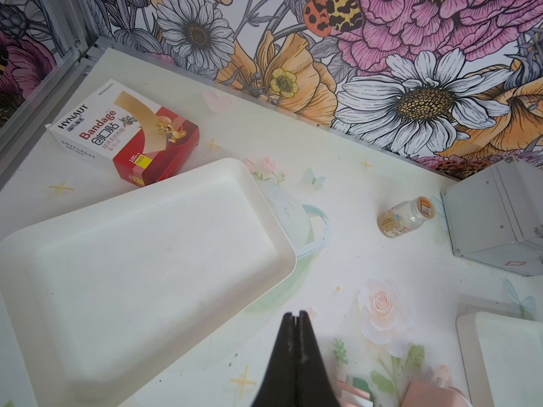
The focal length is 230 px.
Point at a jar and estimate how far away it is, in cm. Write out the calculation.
Position in the image: (410, 214)
Opposite edges: (379, 230), (431, 204)
Span in the image = sqrt((431 - 379)**2 + (230 - 204)**2) = 58 px
Physical span ~ 10.3 cm
Distance from the camera = focal length * physical span / span in the image = 230 * 10.3 / 58 = 40.8 cm
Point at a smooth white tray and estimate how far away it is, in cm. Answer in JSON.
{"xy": [520, 363], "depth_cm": 45.7}
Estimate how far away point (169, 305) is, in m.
0.279
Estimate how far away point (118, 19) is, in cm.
40.0
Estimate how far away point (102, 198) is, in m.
0.301
